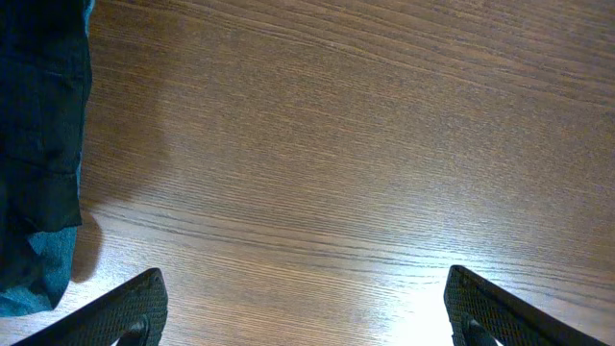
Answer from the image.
Give the lateral move that would center the gripper on the black fabric near (x=45, y=73). Give it in centimeters. Digits only. Positive means right.
-14.5
Compute the distance along the gripper's forward axis from the finger tips to the black fabric near (x=45, y=73). Give it in centimeters. Digits only.
10.7
